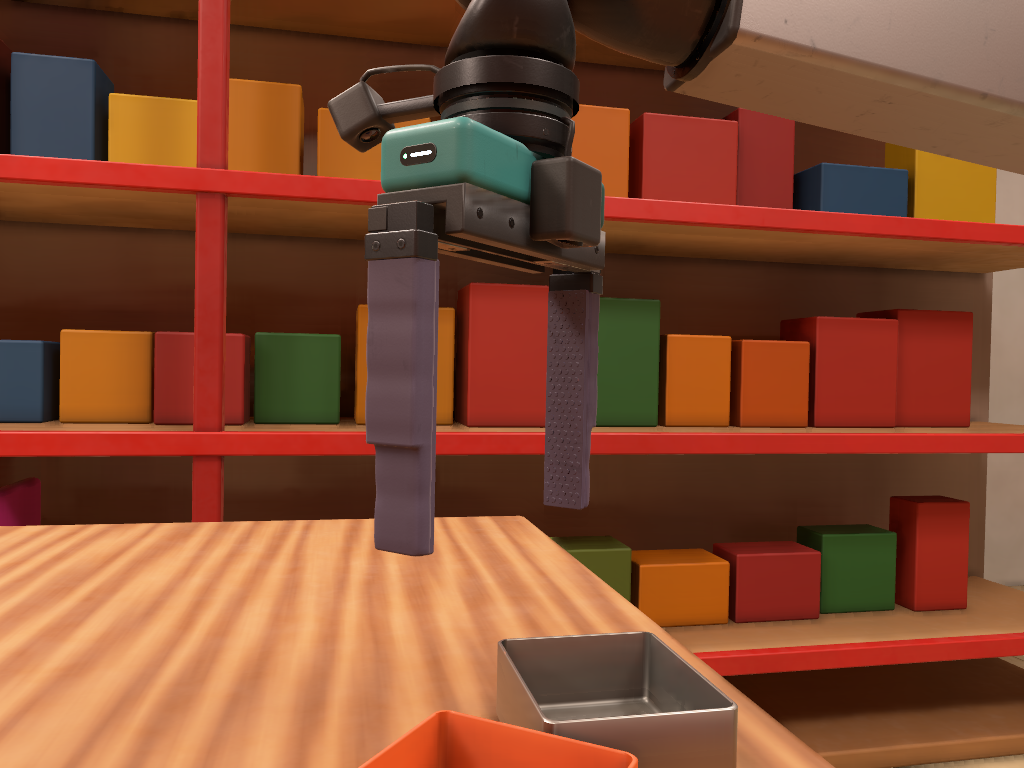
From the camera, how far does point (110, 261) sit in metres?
2.253

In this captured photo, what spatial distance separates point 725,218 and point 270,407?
1.242 metres

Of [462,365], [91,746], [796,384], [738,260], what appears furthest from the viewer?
[738,260]

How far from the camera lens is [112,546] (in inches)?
42.47

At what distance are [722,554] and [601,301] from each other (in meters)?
0.840

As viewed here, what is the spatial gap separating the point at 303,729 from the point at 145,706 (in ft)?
0.418

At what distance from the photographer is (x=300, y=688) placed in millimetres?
617

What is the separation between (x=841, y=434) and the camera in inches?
81.01

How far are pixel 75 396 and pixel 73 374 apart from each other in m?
0.054

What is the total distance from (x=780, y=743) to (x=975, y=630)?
210.4 cm

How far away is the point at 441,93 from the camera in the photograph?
371 millimetres

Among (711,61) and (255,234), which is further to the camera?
(255,234)

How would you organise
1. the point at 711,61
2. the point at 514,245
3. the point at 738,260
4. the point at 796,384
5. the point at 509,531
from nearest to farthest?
1. the point at 514,245
2. the point at 711,61
3. the point at 509,531
4. the point at 796,384
5. the point at 738,260

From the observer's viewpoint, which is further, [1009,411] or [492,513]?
[1009,411]

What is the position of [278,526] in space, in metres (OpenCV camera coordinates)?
(-0.363, 0.221, 1.235)

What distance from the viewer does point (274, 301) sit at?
235.1 centimetres

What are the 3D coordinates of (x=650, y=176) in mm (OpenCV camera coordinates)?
(384, -576, 2206)

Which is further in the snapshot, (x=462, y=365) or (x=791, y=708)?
(x=791, y=708)

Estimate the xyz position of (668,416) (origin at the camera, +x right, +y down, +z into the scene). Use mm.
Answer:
(439, 91, 2232)

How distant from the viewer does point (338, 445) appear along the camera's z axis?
1.783m

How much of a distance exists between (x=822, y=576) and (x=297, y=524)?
5.658ft

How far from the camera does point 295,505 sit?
237.7 cm

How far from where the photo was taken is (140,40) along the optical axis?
2257mm
